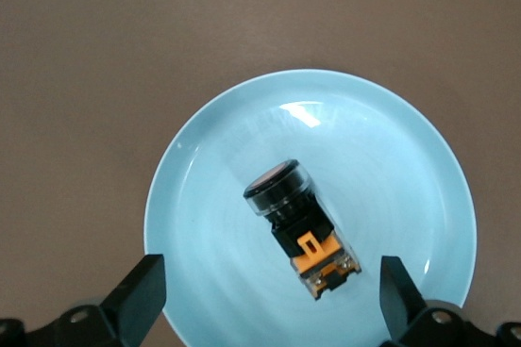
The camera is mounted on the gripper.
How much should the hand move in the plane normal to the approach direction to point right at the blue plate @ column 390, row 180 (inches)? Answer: The in-plane displacement from the gripper axis to the blue plate @ column 390, row 180 amounts to 2.6 in to the right and 1.3 in up.
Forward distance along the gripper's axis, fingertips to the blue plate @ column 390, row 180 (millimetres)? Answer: Around 54 mm to go.
